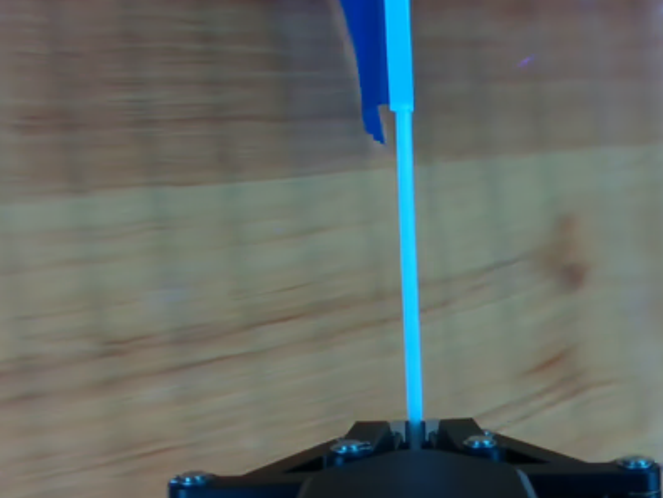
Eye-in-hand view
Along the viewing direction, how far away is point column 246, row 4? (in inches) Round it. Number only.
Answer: 18
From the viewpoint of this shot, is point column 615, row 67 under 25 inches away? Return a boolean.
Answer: True
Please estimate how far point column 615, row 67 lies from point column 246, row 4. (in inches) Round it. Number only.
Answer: 9
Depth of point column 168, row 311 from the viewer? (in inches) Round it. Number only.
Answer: 18
